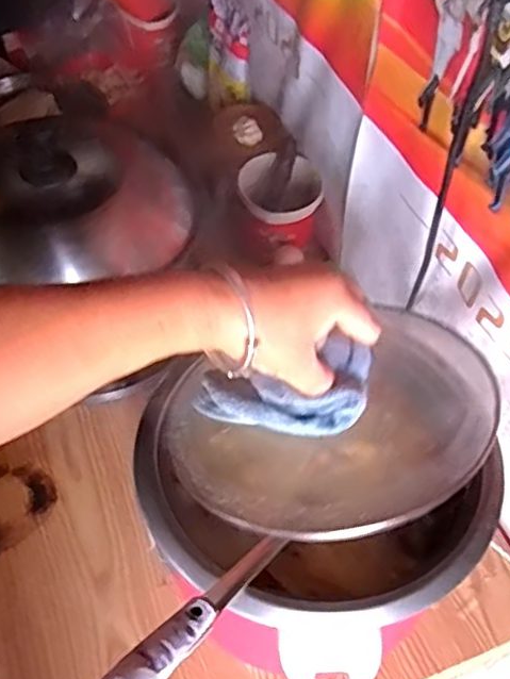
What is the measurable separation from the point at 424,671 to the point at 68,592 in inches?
13.96

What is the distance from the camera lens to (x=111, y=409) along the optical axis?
810mm

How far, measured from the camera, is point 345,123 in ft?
2.765

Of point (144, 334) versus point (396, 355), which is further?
point (396, 355)

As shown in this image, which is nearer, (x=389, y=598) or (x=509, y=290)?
(x=389, y=598)

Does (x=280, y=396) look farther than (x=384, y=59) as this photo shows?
No

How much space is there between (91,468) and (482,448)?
0.467 metres

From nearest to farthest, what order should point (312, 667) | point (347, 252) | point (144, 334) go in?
point (144, 334)
point (312, 667)
point (347, 252)

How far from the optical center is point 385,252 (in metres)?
0.836

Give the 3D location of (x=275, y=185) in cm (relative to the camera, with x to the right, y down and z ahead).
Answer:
(2.9, -21.1, 97.2)

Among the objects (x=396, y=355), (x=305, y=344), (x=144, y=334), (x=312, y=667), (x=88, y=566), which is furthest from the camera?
(x=88, y=566)

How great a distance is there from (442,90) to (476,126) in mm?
57

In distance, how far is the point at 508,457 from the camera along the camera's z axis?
0.685 m

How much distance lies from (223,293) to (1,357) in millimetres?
122

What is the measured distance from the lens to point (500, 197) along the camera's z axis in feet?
1.975

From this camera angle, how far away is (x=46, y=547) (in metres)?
0.699

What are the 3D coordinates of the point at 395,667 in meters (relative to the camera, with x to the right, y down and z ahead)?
(0.133, 0.311, 0.622)

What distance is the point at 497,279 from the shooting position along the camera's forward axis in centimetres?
62.9

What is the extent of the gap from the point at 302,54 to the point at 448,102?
30.1cm

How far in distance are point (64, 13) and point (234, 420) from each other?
98.8cm

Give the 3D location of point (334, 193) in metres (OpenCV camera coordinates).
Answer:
(0.101, -0.182, 0.881)

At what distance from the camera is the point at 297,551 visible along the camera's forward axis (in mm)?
509

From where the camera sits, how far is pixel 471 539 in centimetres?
47.0
